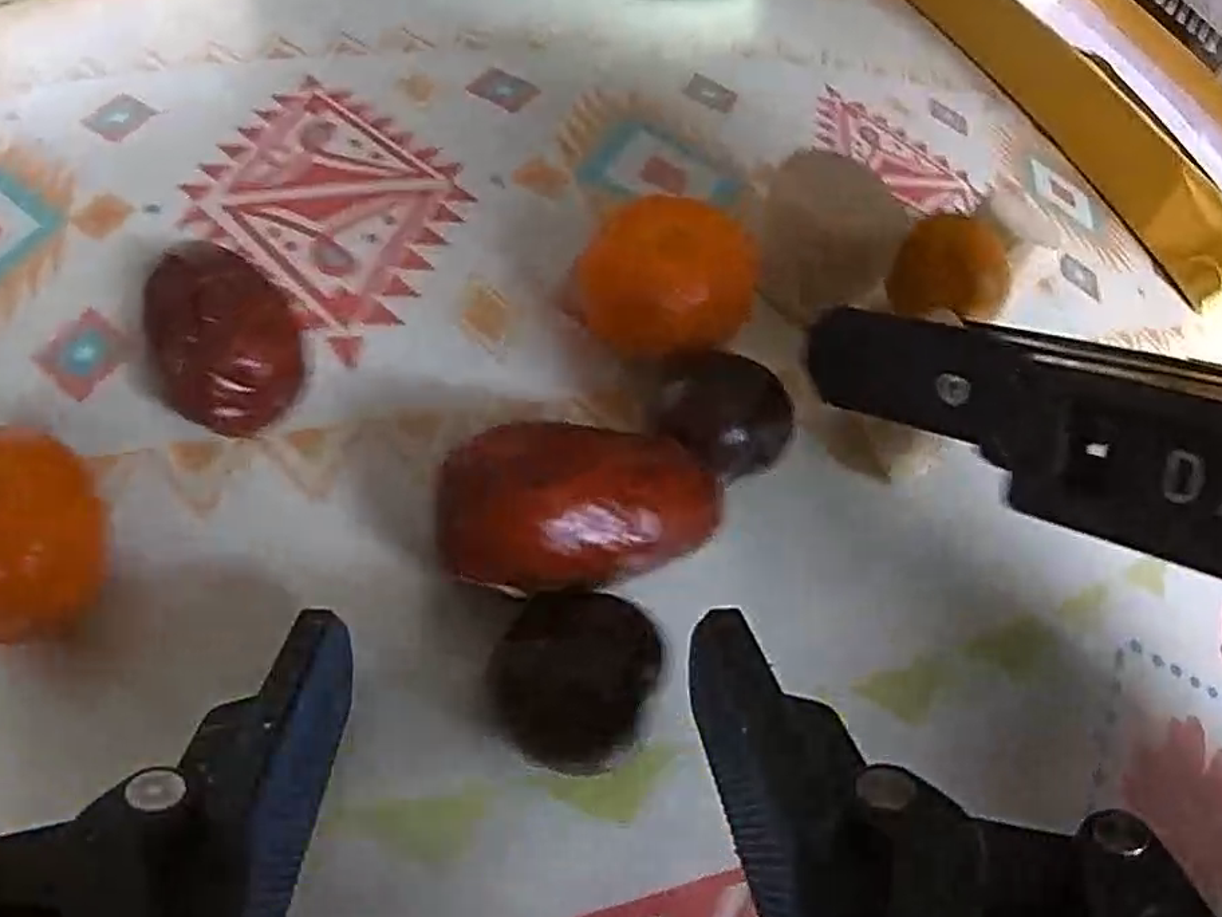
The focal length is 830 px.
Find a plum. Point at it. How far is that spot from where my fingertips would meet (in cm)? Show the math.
Where the fingertips would meet: at (521, 630), depth: about 13.1 cm
Plum: at (574, 677), depth: about 11.2 cm
Ahead = object depth - fingertip depth = 11.2 - 13.1 = -1.9 cm
Right of the fingertips: about 0.7 cm
Down from the fingertips: about 0.2 cm
Distance = sqrt(ahead^2 + right^2 + down^2) = sqrt((-1.9)^2 + 0.7^2 + 0.2^2) = 2.0 cm
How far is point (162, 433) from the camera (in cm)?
14.5
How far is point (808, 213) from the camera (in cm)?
16.9
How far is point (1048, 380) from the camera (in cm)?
7.8
